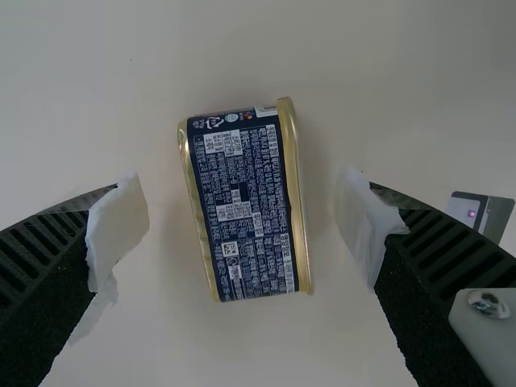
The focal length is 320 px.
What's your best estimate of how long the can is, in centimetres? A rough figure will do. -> 9
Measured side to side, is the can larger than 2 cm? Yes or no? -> Yes
